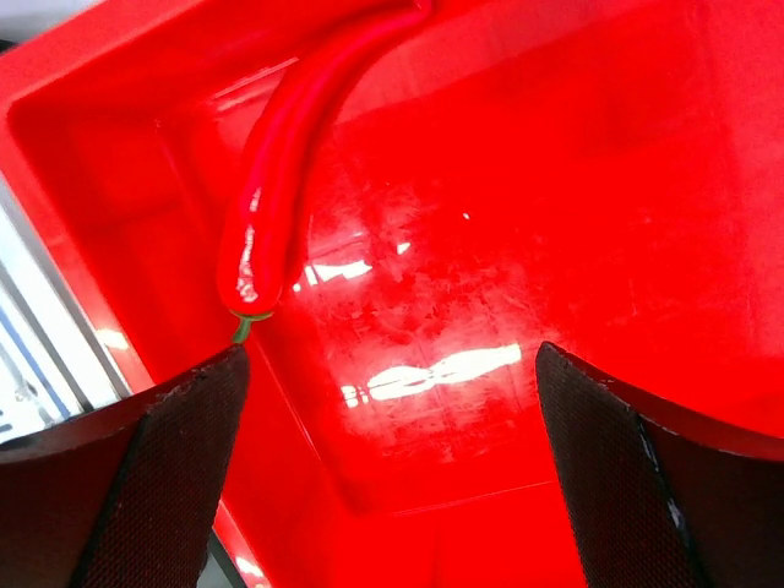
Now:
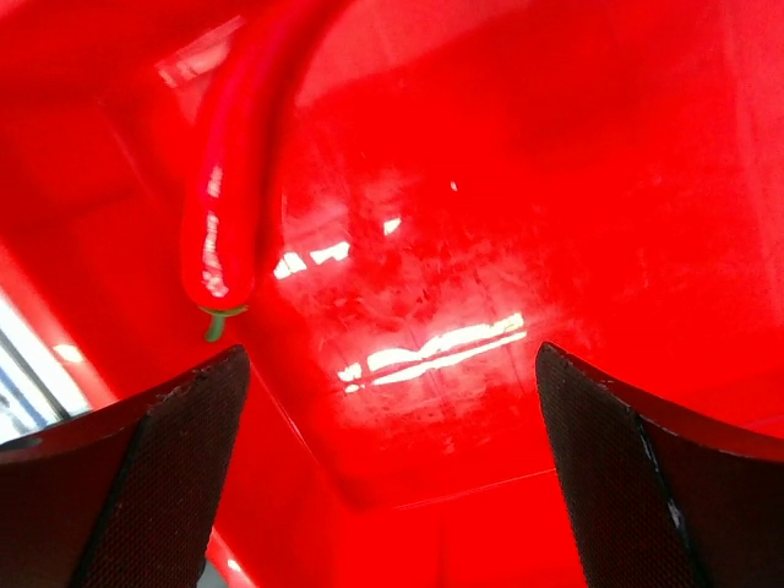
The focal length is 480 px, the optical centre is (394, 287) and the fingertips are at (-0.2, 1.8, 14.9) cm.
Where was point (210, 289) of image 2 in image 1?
[242, 295]
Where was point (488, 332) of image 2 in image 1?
[490, 350]
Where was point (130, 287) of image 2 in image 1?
[174, 288]
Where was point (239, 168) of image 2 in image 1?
[277, 189]
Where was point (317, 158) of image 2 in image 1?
[345, 182]
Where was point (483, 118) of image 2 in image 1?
[493, 154]
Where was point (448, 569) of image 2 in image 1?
[444, 570]
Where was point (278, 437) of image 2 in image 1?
[289, 439]
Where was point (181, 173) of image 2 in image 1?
[218, 192]
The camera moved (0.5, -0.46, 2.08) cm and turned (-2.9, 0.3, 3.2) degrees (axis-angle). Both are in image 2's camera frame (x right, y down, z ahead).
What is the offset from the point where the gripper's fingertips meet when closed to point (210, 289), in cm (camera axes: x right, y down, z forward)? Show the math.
Same point in image 1: (242, 295)
Lens distortion: small
Corrected for the turn = (242, 295) rotated by (2.9, -0.3, -3.2) degrees = (239, 279)
Shift in x = 239 - 210 = 29 px
Pixels from centre = 239 - 394 = -155 px
Depth = (focal length × move right - pixels from centre × move ahead) / shift = (480 × 0.5 - (-155) × 2.08) / 29 = (240 - (-322.4)) / 29 = 562.4 / 29 = 19.4 cm
Right of the camera = (x - centre x) × depth / focal length = (210 - 394) × 19.4 / 480 = -7.4 cm
Down from the camera = (y - centre y) × depth / focal length = (289 - 287) × 19.4 / 480 = 0.1 cm
From the fingertips = (right, down, depth) - fingertips = (-7.4, 0.1, 19.4) - (-0.2, 1.8, 14.9) = (-7.2, -1.7, 4.5) cm
Is that point where the fingertips would close? no
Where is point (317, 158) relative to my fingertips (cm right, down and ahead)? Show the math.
Same point in image 1: (345, 182)
Lens distortion: small
Corrected for the turn = (345, 182) rotated by (2.9, -0.3, -3.2) degrees = (335, 159)
Shift in x = 335 - 317 = 18 px
Pixels from centre = 335 - 394 = -59 px
Depth = (focal length × move right - pixels from centre × move ahead) / shift = (480 × 0.5 - (-59) × 2.08) / 18 = (240 - (-122.72)) / 18 = 362.72 / 18 = 20.2 cm
Right of the camera = (x - centre x) × depth / focal length = (317 - 394) × 20.2 / 480 = -3.2 cm
Down from the camera = (y - centre y) × depth / focal length = (158 - 287) × 20.2 / 480 = -5.4 cm
From the fingertips = (right, down, depth) - fingertips = (-3.2, -5.4, 20.2) - (-0.2, 1.8, 14.9) = (-3.0, -7.2, 5.3) cm
Is that point where the fingertips would close? no
